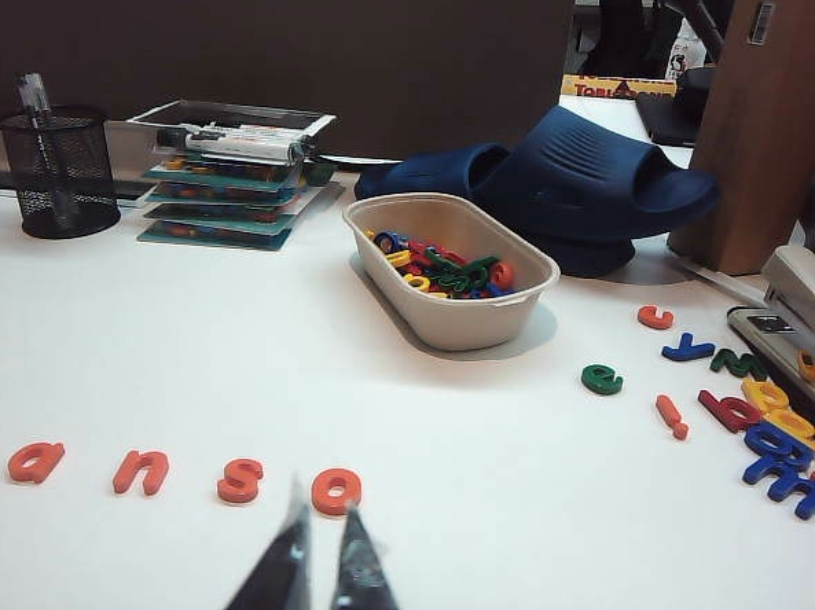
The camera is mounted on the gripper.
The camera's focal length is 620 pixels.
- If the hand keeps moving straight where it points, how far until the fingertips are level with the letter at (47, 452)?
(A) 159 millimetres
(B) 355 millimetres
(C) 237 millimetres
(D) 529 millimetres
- (A) 159 millimetres
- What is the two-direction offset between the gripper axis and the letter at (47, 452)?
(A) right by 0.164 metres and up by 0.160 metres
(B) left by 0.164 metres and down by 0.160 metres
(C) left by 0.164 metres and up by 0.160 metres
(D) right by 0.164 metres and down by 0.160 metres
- (B) left by 0.164 metres and down by 0.160 metres
